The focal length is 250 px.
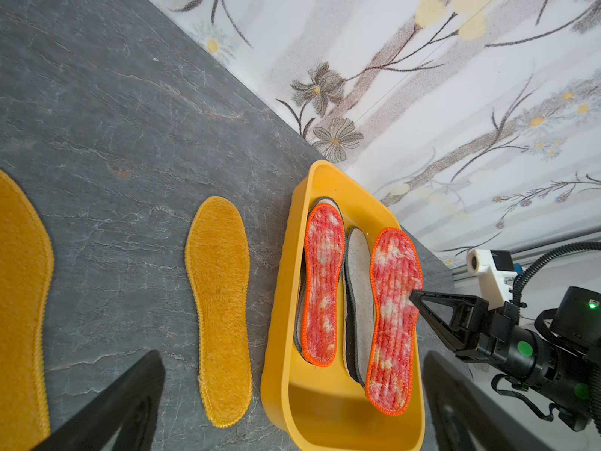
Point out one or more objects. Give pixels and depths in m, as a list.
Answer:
- storage box (278, 312): 0.294 m
- tabletop (124, 117): 0.288 m

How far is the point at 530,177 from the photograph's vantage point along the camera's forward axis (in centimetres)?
55.8

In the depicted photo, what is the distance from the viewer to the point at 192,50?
392 mm

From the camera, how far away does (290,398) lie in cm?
29.8

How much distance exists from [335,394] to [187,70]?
48.3 centimetres

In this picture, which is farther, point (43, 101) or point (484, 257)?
point (484, 257)

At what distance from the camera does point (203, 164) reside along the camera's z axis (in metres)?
0.338

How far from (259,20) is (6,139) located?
0.361 m

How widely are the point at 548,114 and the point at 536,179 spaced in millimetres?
155

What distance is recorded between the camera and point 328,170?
0.410m

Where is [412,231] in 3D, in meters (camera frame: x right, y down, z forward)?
(0.322, 0.015, 0.731)

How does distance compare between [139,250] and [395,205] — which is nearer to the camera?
[139,250]

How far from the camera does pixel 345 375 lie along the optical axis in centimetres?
36.6

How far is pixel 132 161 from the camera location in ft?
0.911

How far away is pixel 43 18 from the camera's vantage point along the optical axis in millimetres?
266

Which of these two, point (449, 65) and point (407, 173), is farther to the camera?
point (407, 173)

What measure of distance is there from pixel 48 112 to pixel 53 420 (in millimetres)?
254

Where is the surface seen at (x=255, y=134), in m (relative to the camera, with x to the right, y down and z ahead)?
(-0.076, -0.144, 0.423)
